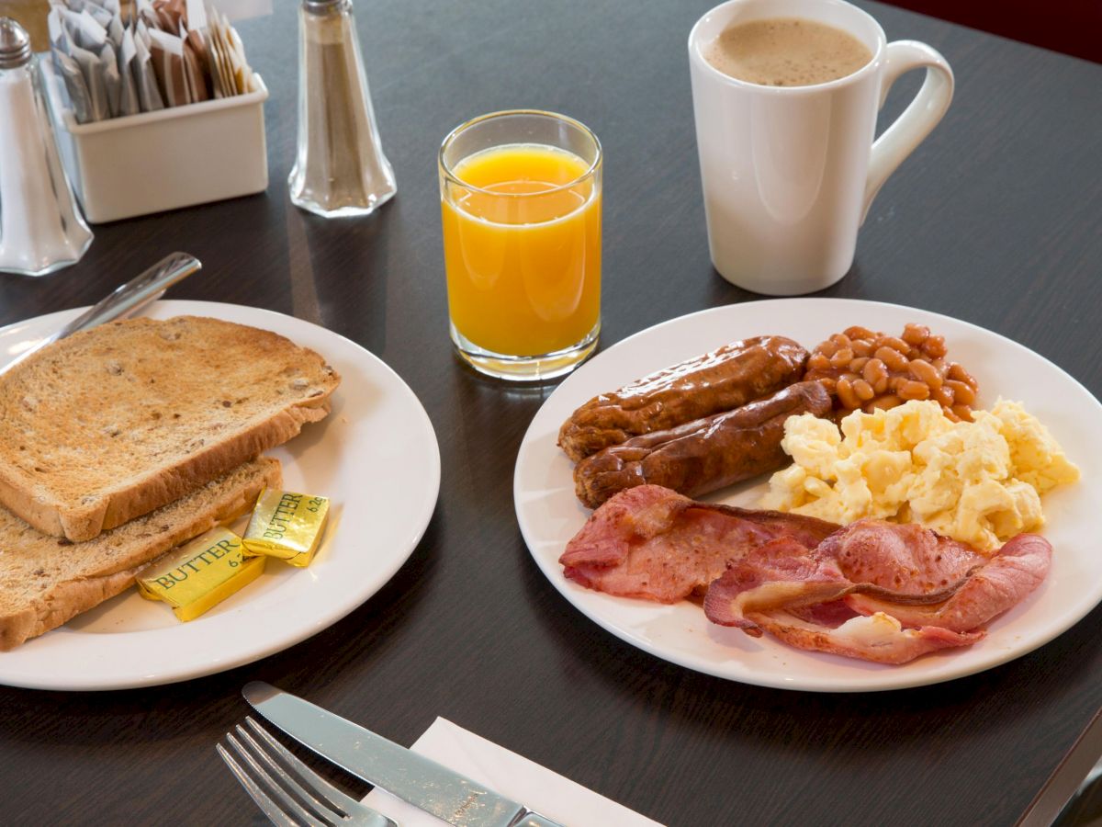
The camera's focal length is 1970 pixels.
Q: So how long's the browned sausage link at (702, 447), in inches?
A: It's 3.8 in long.
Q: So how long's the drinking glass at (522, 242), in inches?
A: It's 4.2 in long.
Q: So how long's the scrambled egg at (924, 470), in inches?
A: It's 4.2 in long.
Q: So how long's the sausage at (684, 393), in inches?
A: It's 3.9 in long.
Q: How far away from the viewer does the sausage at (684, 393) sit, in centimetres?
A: Close to 73.6 cm.
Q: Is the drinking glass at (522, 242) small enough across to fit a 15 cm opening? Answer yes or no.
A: Yes
